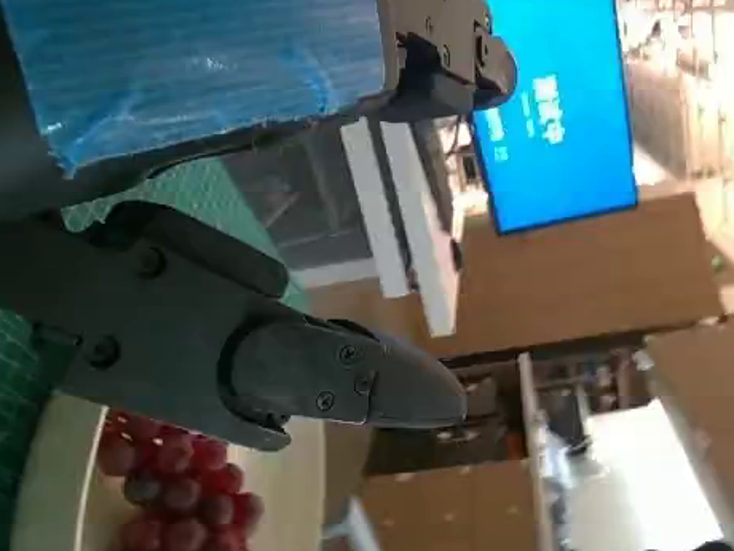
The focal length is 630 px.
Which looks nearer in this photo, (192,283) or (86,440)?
(192,283)

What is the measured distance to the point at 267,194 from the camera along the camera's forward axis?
6.146 ft

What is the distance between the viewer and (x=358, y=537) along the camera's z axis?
1016 mm

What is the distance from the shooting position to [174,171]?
443 mm

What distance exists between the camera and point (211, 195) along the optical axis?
0.494m

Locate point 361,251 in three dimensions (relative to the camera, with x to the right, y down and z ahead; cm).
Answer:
(-1.5, -7.3, 186.8)

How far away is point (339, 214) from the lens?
1.844m

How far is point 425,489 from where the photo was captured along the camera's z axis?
9.549 ft

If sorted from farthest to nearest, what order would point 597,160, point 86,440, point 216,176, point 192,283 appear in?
point 597,160, point 216,176, point 86,440, point 192,283

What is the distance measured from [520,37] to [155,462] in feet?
4.339

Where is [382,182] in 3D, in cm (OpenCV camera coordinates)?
(3.6, -21.3, 142.8)

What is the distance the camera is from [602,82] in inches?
56.02

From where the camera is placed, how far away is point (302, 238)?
6.255ft

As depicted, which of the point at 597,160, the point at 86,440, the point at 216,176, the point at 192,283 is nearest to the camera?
the point at 192,283

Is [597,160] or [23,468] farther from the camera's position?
[597,160]

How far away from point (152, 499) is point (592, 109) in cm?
140.8

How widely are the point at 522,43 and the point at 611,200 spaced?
47.6 centimetres

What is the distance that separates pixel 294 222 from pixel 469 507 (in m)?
1.585

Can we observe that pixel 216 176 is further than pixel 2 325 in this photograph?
Yes

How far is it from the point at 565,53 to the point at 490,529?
1.968 metres

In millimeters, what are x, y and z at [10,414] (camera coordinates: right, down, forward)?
(-156, 61, 285)

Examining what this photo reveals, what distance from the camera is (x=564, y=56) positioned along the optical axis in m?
1.400

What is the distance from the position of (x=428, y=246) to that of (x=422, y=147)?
0.246 m
